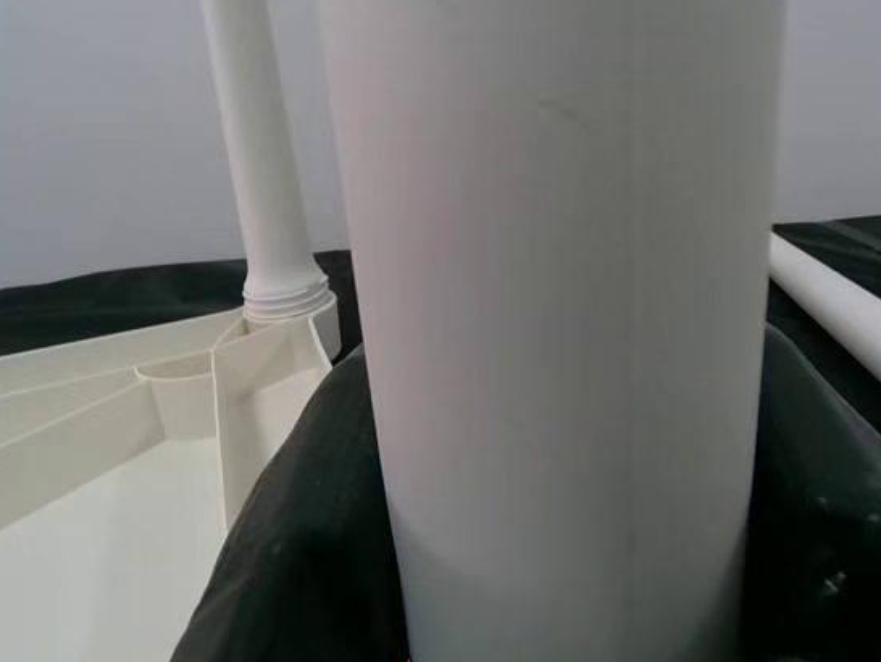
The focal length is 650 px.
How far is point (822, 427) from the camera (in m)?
0.060
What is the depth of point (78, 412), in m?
0.307
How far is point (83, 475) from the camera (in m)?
0.312
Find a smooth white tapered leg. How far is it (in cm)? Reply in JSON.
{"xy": [554, 71], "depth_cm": 5.5}
